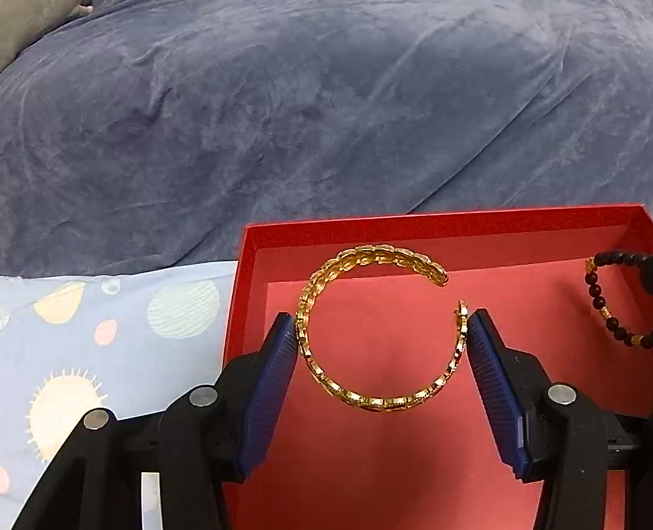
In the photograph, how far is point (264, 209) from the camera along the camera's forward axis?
67.3cm

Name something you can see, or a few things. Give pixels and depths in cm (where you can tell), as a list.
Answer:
- blue-grey blanket (351, 26): 51.6 cm
- red open box (506, 231): 19.9 cm
- bead bracelet (606, 315)
- gold chain cuff bracelet (375, 398)

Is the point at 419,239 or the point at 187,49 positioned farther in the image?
the point at 187,49

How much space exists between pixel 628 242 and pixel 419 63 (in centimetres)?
44.5

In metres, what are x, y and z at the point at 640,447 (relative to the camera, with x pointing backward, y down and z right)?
(-0.055, 0.042, 0.064)

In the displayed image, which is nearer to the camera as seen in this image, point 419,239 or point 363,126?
point 419,239

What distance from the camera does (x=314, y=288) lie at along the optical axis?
13.9 centimetres

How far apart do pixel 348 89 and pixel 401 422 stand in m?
0.508

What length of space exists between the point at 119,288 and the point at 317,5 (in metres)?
0.568

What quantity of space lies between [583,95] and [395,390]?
25.50 inches

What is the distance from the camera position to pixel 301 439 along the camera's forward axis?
0.578 ft

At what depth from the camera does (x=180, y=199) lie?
67.6 centimetres

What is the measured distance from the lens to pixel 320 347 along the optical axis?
0.672ft

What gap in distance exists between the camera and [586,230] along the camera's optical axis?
0.197 metres

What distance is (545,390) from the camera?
73mm

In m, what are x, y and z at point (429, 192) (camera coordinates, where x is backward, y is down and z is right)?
(-0.635, -0.123, 0.176)

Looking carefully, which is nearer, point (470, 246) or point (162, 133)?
point (470, 246)

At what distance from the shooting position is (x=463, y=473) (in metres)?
0.157
